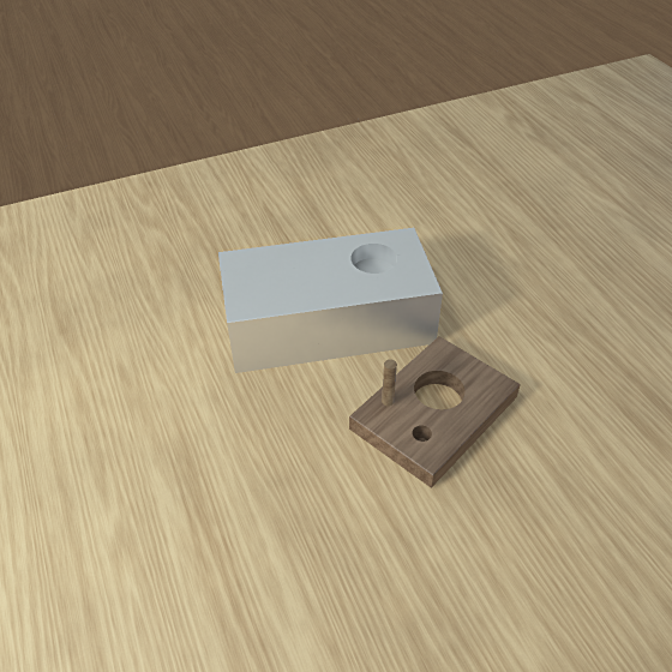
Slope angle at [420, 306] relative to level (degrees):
90 deg
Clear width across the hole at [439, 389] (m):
0.03 m
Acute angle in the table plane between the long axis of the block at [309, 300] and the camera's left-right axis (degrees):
11 deg
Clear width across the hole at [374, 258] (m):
0.03 m
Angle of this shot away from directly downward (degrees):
44 deg
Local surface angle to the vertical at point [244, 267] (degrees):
90 deg
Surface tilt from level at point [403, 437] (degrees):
0 deg
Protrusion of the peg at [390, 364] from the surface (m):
0.03 m
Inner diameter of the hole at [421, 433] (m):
0.01 m
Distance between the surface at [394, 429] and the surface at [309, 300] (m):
0.09 m
